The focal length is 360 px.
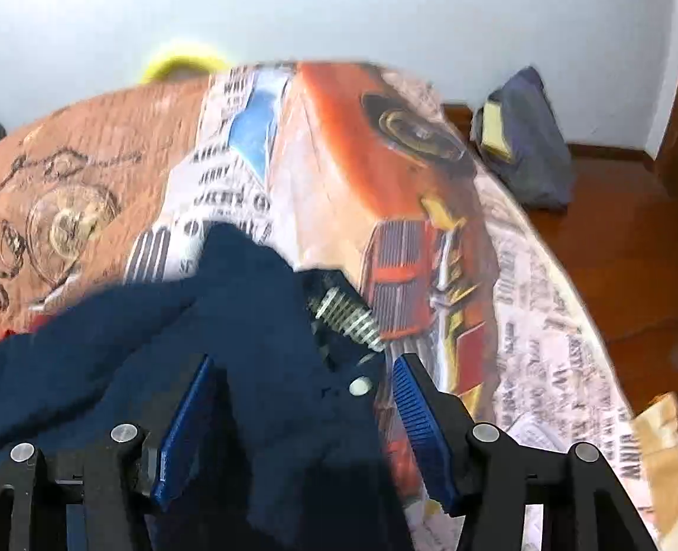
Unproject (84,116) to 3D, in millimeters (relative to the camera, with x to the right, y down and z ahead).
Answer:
(-352, -226, 386)

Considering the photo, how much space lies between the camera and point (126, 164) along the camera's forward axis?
37.0 centimetres

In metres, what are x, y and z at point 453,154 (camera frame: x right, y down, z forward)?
(0.135, -0.139, 0.394)

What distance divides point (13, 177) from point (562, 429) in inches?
23.74

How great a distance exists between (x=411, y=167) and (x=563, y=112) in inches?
51.59

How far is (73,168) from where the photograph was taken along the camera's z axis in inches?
13.84

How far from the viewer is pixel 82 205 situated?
336 millimetres

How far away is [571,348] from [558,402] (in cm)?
4.8

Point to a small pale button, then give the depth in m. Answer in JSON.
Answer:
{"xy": [360, 385], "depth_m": 0.146}

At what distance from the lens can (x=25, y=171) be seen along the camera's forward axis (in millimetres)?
321

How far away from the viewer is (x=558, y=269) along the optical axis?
0.297 m

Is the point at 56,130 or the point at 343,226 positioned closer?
the point at 343,226

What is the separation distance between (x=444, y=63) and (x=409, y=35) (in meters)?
0.158

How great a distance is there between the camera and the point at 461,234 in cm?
31.5

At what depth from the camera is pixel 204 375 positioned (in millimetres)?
99

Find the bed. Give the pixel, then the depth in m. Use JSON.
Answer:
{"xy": [518, 294], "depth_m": 0.270}

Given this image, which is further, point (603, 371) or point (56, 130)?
point (56, 130)

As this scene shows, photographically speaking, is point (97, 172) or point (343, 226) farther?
point (97, 172)

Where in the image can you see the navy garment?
(222, 360)

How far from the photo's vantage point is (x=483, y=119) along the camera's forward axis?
3.514ft
